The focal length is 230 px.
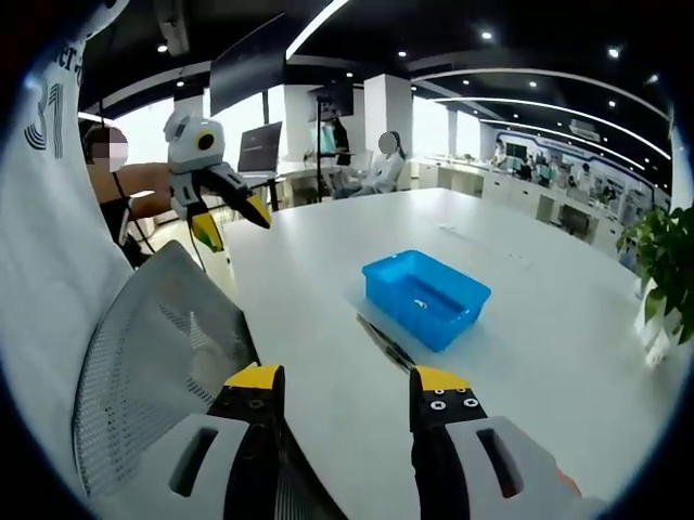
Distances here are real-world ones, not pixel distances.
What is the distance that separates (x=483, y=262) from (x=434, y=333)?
30.2 cm

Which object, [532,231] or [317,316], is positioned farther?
[532,231]

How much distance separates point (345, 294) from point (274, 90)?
445.8 centimetres

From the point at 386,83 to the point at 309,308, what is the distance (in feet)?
14.782

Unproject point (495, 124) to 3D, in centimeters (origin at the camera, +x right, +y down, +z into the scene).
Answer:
(400.4, -390.0, 449.3)

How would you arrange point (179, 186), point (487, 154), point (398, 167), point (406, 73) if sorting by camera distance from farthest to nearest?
point (487, 154) → point (406, 73) → point (398, 167) → point (179, 186)

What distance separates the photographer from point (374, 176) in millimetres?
2351

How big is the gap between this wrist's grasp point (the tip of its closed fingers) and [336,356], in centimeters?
15.1

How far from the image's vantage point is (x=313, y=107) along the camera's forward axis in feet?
5.735

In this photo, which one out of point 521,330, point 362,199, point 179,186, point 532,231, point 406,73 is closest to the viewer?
point 179,186

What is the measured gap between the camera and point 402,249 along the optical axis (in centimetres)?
52.4

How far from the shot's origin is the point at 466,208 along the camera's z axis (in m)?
0.876

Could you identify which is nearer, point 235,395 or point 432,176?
point 235,395

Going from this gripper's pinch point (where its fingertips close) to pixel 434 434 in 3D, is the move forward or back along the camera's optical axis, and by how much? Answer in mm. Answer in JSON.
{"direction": "back", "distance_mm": 70}

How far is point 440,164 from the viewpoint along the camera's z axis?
295.6 cm

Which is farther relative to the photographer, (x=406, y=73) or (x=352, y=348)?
(x=406, y=73)

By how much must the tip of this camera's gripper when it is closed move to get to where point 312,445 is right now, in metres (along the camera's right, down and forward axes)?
(-0.039, 0.108, 0.039)

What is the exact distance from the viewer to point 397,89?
3.357 metres

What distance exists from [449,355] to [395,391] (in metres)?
0.088

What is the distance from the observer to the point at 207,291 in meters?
0.286

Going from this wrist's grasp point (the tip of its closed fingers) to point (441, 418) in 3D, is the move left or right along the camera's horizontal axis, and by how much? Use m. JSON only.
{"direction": "right", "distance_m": 0.029}

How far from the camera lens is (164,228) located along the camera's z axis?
3.072 meters

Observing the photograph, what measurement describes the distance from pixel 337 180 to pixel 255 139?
1.615 meters

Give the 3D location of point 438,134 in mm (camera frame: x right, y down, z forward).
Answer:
(2068, -3042, 4447)

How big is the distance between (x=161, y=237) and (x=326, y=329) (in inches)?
148.26

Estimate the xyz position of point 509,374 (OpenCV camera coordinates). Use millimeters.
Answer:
(201, 138, 214)

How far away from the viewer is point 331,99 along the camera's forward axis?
163.3 centimetres
